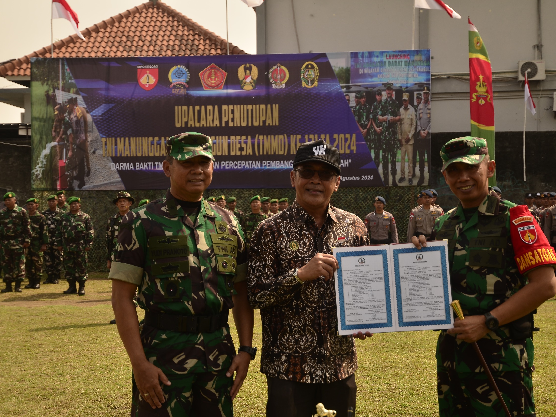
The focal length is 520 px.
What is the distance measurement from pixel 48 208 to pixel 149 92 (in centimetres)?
466

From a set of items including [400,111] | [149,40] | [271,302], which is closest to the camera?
[271,302]

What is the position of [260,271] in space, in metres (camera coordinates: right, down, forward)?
(-0.09, 0.34, 2.76)

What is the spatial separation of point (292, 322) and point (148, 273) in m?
0.80

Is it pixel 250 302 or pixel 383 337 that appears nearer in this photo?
pixel 250 302

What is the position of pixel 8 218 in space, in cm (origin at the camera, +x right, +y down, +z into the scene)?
(-697, 25, 1338)

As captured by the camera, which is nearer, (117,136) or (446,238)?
(446,238)

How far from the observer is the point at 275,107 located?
1584cm

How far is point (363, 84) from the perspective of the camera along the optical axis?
51.3 ft

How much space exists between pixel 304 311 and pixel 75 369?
4521 millimetres

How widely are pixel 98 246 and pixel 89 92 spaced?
4.78 metres

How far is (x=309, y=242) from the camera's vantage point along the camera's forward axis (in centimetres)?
279

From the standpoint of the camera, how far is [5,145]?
687 inches

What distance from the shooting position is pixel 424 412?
4.56 meters

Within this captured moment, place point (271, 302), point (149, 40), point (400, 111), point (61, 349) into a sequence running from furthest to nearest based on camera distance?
point (149, 40)
point (400, 111)
point (61, 349)
point (271, 302)

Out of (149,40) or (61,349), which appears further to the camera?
(149,40)

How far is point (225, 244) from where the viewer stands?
2892mm

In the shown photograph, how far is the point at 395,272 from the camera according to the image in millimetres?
2710

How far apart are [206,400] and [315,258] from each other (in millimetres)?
943

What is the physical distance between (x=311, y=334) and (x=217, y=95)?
1403 centimetres

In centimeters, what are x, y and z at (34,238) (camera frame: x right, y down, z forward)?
(-663, 81, 1408)

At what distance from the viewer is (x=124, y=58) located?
16.0 metres

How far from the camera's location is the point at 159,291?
2.70m
